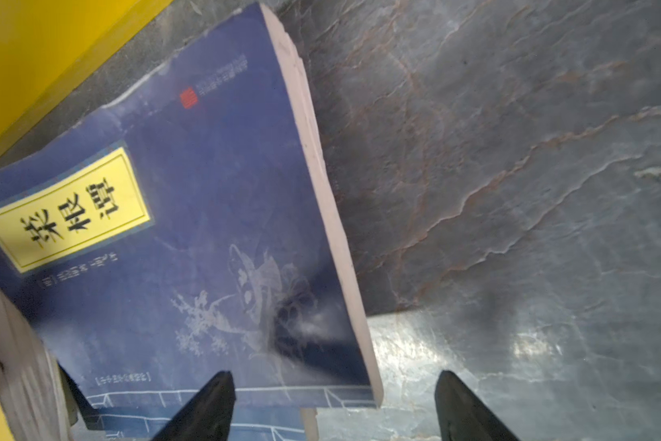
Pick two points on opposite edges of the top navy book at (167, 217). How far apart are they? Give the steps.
Real size ≈ 13.5 cm
Edge pixels: (100, 107), (280, 404)
Size in the image = sqrt((280 - 100)^2 + (404 - 107)^2) = 347 px
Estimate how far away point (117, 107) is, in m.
0.107
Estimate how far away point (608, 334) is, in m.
0.097
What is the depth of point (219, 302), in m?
0.114
